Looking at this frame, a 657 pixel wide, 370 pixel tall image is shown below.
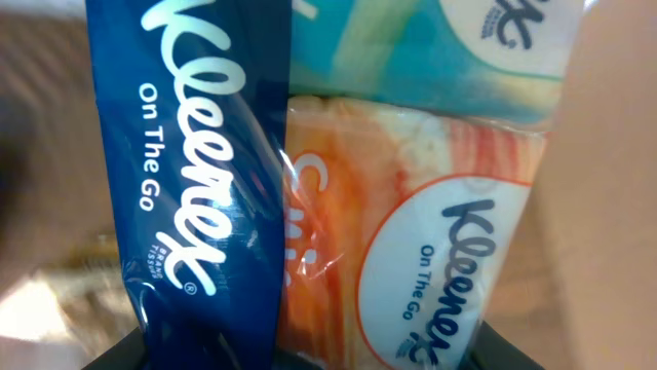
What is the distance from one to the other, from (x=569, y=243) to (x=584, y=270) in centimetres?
3.3

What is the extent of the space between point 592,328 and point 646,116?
224mm

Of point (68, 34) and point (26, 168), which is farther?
point (68, 34)

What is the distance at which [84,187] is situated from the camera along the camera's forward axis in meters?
0.341

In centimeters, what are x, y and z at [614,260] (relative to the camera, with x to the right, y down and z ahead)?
(29.5, 7.9, 33.7)

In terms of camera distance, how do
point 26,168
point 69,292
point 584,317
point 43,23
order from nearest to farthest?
point 69,292, point 26,168, point 584,317, point 43,23

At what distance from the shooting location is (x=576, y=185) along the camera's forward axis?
1.226ft

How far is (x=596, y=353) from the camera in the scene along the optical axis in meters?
0.346

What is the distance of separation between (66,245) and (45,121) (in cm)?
14.0

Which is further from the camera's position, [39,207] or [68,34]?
[68,34]

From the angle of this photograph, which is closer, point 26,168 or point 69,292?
point 69,292

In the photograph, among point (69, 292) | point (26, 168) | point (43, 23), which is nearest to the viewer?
point (69, 292)

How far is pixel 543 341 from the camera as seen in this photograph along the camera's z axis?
14.81 inches

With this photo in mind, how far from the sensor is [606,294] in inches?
13.51

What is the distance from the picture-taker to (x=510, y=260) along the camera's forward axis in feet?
1.333

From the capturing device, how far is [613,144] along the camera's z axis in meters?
0.336

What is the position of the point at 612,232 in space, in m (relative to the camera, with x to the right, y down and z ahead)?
(0.294, 0.051, 0.338)

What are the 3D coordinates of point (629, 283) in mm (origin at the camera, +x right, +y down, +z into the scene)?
(302, 99, 328)

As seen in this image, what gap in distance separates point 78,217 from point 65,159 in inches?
2.60

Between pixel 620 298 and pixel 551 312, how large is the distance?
0.242 ft

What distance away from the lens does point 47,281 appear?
0.308m

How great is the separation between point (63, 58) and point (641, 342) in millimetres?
682

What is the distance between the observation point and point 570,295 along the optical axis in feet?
1.238
